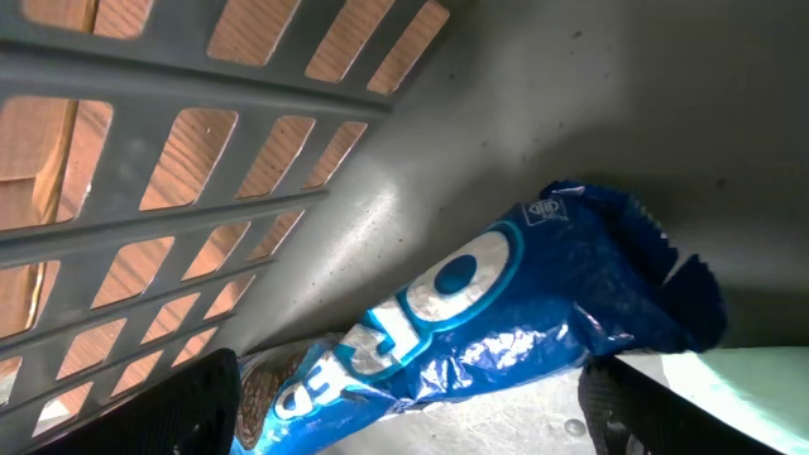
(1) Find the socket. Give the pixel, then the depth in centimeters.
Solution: I can't tell, because I don't see any socket.
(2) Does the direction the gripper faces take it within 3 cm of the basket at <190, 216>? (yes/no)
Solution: no
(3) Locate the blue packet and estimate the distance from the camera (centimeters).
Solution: <480, 315>, 9.2 cm
